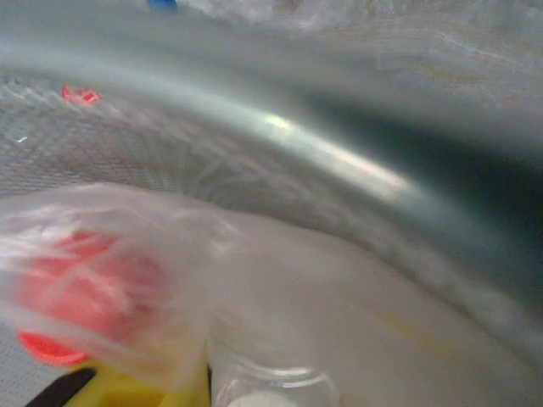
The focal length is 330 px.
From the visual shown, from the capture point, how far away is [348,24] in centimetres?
31.3

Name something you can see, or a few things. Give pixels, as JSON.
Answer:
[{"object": "clear bottle", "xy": [271, 386]}, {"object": "liner bag", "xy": [127, 254]}]

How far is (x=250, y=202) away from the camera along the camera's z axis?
327 mm

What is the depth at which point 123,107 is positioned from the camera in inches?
15.32

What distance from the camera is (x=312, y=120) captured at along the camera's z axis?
1.029 feet

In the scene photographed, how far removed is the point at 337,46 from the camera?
1.033 feet

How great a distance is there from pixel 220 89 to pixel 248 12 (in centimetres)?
9.0

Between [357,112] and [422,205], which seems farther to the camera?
[357,112]

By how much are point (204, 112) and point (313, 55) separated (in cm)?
12.8

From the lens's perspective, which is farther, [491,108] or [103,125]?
[103,125]

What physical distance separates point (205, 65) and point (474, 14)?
10.19 inches

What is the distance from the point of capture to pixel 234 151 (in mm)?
341

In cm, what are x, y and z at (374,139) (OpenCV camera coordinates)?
(8.9, -5.6, 28.9)

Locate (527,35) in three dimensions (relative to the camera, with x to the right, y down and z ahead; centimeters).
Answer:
(20.0, -13.3, 25.8)

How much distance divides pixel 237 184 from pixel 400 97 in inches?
6.75

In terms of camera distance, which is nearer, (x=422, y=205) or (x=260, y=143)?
(x=422, y=205)

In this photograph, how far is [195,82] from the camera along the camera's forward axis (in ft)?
1.199

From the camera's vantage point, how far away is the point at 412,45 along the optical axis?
28.9cm
